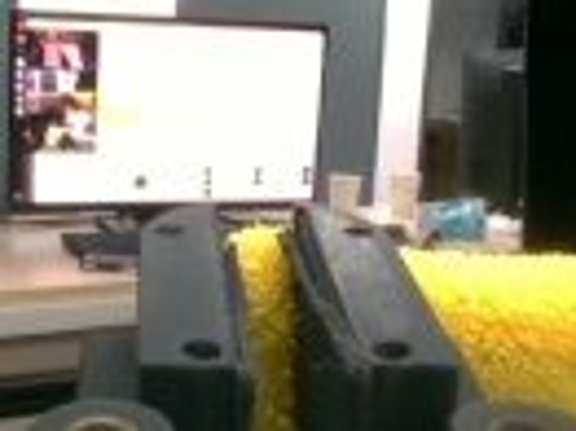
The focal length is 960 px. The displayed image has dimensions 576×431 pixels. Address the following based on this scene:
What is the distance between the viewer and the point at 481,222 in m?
1.99

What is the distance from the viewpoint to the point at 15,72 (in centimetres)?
162.9

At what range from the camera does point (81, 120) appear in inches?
66.89

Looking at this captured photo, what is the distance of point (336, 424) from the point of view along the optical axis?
85 millimetres

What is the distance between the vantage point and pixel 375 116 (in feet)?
19.56

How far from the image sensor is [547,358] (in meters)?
0.12

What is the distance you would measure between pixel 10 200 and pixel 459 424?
1.67m

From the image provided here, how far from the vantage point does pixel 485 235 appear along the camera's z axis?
77.26 inches

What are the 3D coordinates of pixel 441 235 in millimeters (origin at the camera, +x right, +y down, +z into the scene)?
(293, 40, 1930)

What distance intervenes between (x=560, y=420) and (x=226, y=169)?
1782 millimetres

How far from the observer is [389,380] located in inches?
3.13

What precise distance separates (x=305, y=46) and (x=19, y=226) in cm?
65.1

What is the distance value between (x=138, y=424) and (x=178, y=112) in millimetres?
1735

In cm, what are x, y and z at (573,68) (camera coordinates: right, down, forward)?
(40.9, -21.4, 146.1)

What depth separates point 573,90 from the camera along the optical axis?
1.47m

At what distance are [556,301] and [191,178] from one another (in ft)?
5.60

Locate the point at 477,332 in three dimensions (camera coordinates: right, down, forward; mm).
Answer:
(23, 14, 122)
